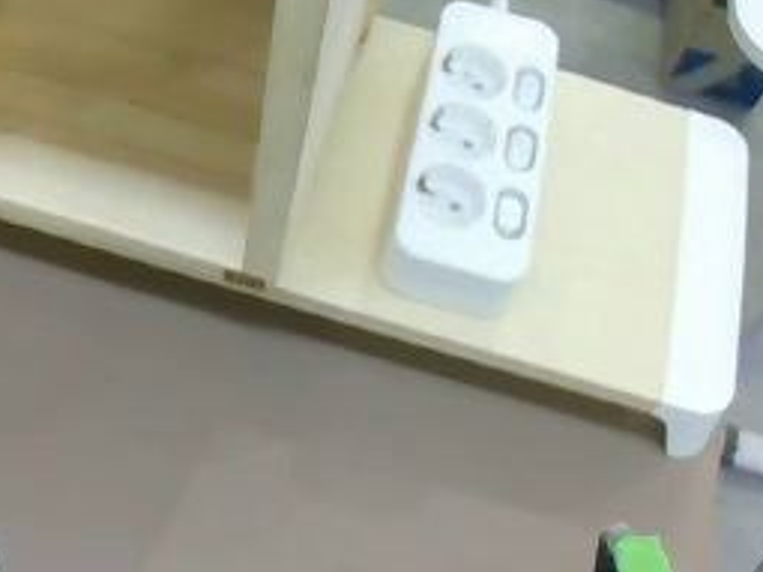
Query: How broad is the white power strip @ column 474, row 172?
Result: 2.7 inches wide.
